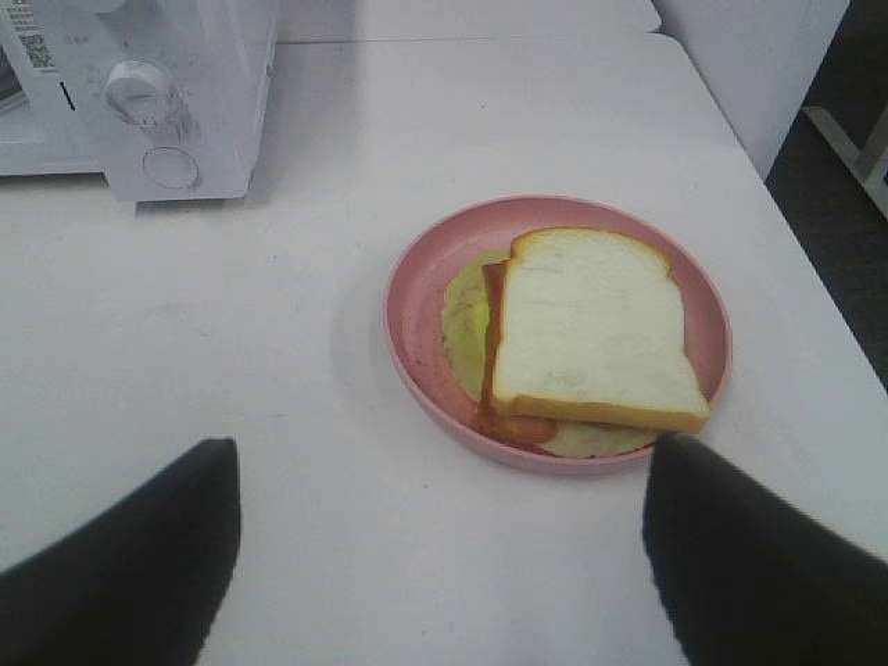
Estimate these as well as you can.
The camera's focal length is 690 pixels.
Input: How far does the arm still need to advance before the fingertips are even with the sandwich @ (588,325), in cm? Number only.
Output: 25.2
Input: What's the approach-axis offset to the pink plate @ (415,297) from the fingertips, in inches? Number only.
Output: 12.8
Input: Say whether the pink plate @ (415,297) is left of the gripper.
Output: yes
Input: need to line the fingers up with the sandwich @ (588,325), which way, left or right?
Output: right
